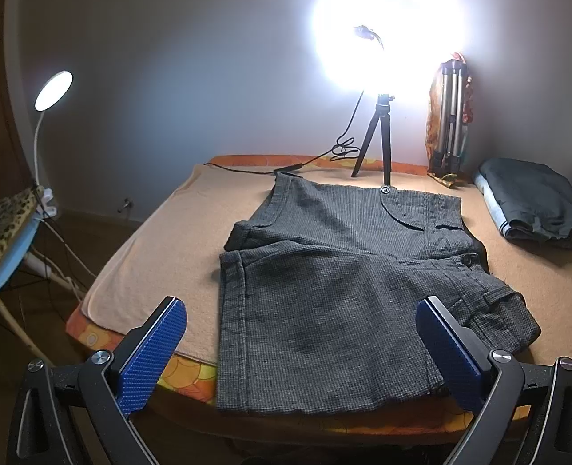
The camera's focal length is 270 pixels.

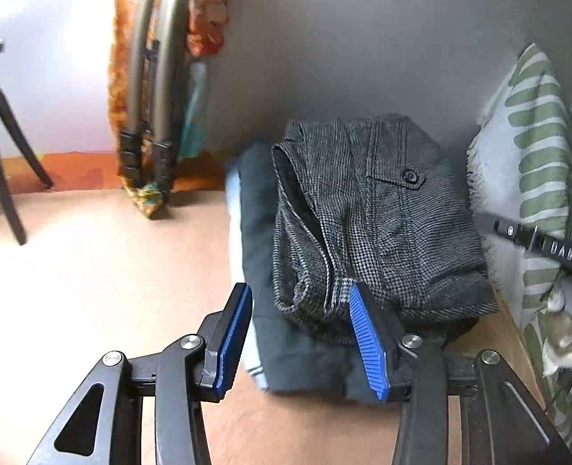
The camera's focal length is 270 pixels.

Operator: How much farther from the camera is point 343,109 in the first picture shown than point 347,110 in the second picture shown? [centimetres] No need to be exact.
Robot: 26
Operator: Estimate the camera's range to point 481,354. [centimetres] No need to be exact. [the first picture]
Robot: 6
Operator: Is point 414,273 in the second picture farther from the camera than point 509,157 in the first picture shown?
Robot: no
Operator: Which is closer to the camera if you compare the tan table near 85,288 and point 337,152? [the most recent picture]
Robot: tan table near 85,288
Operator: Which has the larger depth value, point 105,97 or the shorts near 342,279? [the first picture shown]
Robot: point 105,97
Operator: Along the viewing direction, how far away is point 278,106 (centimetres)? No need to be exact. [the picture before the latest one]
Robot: 65
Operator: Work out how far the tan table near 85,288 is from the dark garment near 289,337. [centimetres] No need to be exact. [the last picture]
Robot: 18
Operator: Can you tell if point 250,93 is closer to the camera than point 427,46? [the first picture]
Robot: no
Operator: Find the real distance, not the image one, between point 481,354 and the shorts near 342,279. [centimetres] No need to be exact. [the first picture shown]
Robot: 27
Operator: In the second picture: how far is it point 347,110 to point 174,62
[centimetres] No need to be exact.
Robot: 25
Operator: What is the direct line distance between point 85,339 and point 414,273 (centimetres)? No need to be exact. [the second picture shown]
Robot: 27
